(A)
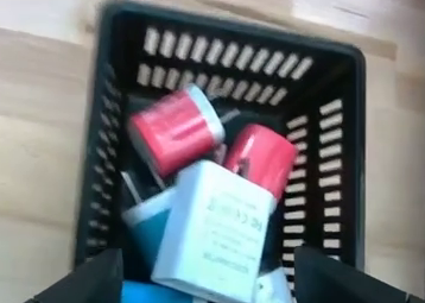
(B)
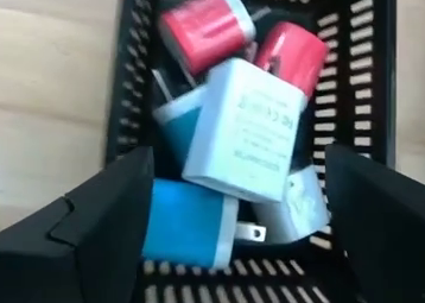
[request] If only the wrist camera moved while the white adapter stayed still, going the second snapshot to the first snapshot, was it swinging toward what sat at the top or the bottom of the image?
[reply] the top
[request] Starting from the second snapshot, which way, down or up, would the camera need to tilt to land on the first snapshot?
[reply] up
